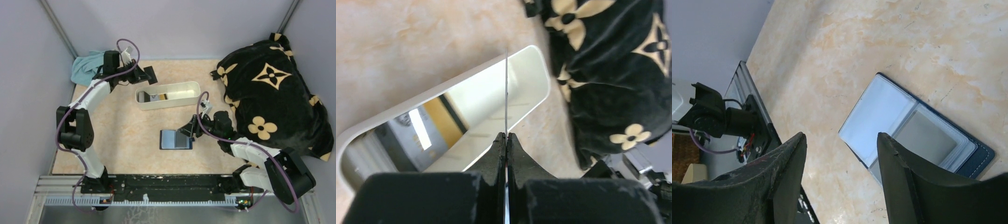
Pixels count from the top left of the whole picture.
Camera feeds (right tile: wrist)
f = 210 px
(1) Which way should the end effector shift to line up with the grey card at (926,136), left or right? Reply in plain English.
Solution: Pretty sure it's right.
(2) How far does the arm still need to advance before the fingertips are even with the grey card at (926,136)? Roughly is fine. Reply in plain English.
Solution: 3 centimetres forward.
